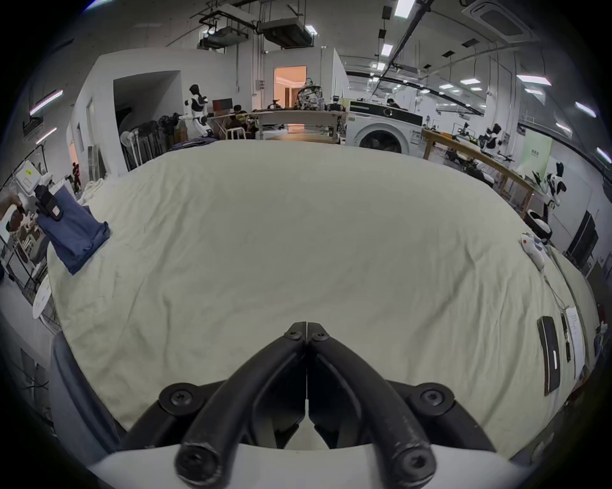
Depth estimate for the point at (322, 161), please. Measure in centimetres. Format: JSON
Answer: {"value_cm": 56}
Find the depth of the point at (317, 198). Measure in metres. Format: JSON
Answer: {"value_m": 0.36}
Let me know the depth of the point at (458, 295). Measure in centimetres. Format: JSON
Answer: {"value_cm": 19}
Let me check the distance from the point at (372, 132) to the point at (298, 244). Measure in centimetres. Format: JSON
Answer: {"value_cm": 134}
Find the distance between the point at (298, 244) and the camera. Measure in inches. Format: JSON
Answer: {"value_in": 10}
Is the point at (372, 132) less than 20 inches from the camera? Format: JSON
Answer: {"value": false}
